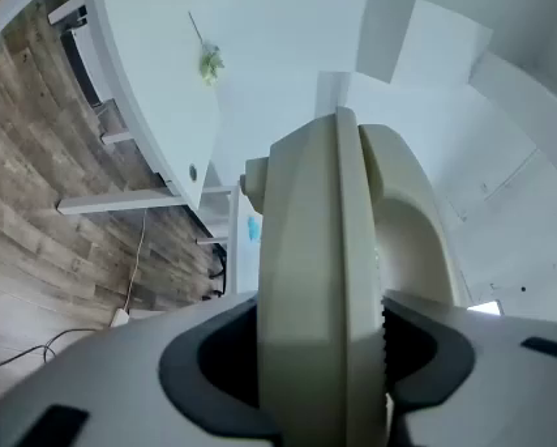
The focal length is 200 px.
From the viewpoint of this photo, the telephone at column 315, row 293 is 8.0 centimetres away.
Taking depth into account, point column 432, row 49 and the telephone at column 315, row 293 are 103.2 centimetres apart.
The scene depth at point column 200, row 228 is 226.8 centimetres.
Given point column 432, row 49 and point column 498, row 173, the farther one from the lens is point column 498, row 173.
The estimated depth of point column 431, row 157 from the camera is 126.4 centimetres.
The scene depth at point column 352, row 173 is 8.9 centimetres.
